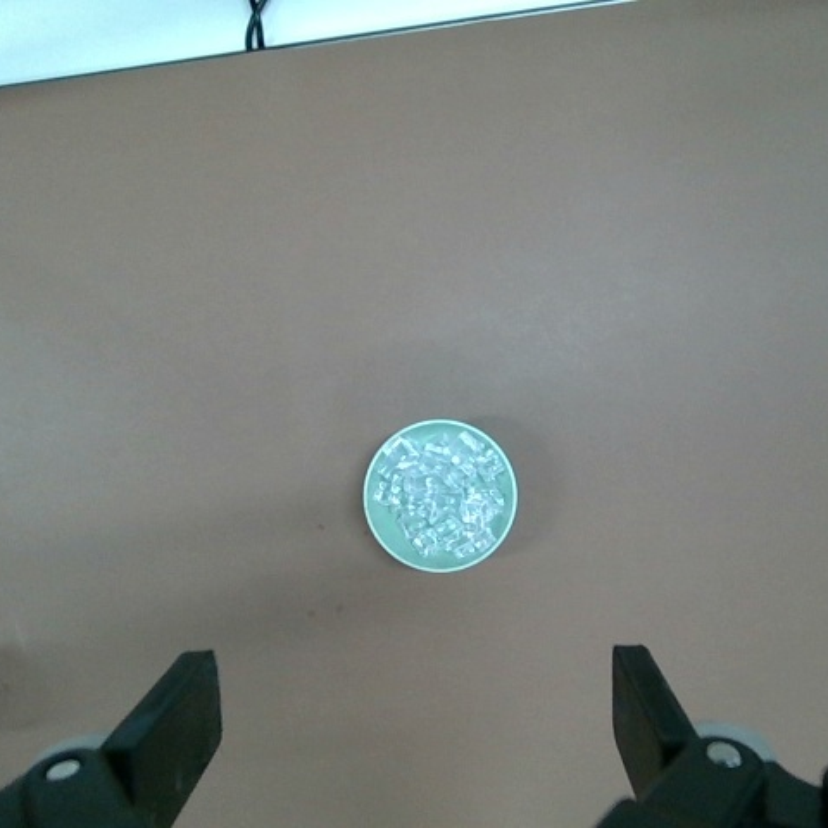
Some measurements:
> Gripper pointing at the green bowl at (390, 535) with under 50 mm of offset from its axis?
no
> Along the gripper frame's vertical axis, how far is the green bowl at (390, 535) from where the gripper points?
down: 0.096 m
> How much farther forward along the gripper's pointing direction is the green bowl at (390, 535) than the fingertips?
~0.426 m
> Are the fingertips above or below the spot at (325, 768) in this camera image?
above
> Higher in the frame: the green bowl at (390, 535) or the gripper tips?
the green bowl at (390, 535)
